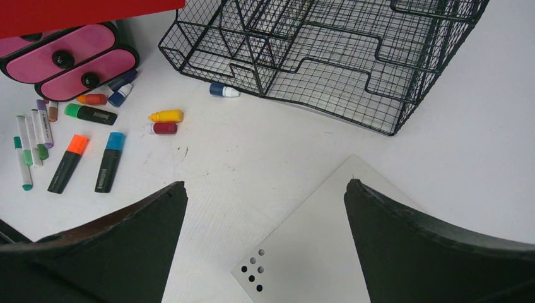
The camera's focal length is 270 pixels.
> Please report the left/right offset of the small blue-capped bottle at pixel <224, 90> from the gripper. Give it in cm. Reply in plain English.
Measured sideways from the fingers, the position of the small blue-capped bottle at pixel <224, 90> is 7.4 cm to the left.
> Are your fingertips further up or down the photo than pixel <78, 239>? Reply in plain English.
In the photo, the fingertips appear further up.
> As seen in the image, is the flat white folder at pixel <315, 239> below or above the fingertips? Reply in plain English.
In the image, the flat white folder at pixel <315, 239> is below the fingertips.
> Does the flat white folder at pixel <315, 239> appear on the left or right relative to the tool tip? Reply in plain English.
Relative to the gripper, the flat white folder at pixel <315, 239> is on the right.
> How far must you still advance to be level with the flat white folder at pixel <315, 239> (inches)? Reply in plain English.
In the pointing direction, the distance still to close between the jaws and the flat white folder at pixel <315, 239> is 2.4 in.
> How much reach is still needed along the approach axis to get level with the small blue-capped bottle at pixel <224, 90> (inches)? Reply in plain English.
Looking down the gripper's axis, the fingertips are behind the small blue-capped bottle at pixel <224, 90> by 11.9 in.
